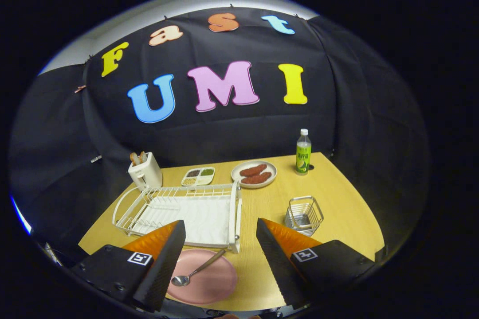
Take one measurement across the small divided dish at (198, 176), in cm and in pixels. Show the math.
True span ≈ 16.0 cm
Edges: (182, 178), (214, 175)
Apparent span = √((214 - 182)² + (178 - 175)²) = 32 px
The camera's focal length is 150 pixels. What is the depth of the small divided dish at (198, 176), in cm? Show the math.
Distance from the camera = focal length × true span / apparent span = 150 × 16.0 / 32 = 75.0 cm
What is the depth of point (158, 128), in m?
0.784
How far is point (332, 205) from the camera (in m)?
0.354
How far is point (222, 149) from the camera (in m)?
0.842
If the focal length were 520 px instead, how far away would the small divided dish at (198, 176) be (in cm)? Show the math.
Distance from the camera = focal length × true span / apparent span = 520 × 16.0 / 32 = 260.0 cm
